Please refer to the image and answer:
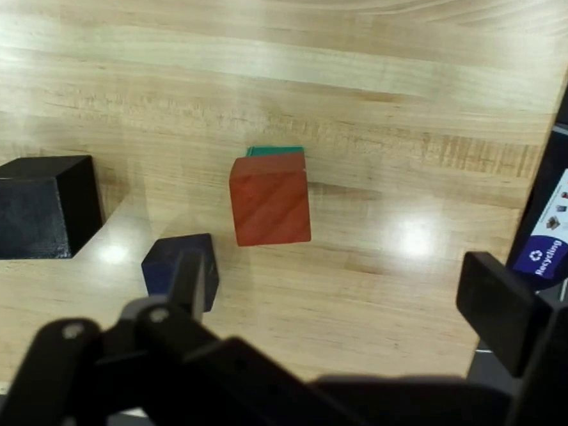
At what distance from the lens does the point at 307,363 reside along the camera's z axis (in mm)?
455

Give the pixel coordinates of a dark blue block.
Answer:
(173, 260)

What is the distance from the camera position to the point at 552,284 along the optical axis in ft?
3.07

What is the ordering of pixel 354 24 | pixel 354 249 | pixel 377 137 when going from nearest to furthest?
pixel 354 24
pixel 377 137
pixel 354 249

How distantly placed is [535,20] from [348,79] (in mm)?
135

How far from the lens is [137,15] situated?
1.153 feet

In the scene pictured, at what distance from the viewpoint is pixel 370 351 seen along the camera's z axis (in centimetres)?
44.8

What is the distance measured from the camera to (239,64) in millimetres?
363

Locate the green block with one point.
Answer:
[276, 151]

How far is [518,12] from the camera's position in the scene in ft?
1.15

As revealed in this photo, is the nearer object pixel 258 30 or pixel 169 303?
pixel 169 303

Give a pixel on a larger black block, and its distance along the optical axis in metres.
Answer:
[23,219], 0.336 metres

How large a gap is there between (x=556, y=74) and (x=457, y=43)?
0.253 feet

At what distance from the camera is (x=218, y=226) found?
410 millimetres

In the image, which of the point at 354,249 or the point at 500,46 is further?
the point at 354,249

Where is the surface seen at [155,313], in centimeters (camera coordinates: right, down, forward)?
(-3.1, 2.4, 11.0)

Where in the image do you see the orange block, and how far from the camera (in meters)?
[272, 202], 0.294 meters

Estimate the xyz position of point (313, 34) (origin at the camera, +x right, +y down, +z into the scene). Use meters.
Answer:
(0.022, -0.134, 0.356)

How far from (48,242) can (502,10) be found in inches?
14.63

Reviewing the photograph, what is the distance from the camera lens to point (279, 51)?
360mm

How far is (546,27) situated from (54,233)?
388mm
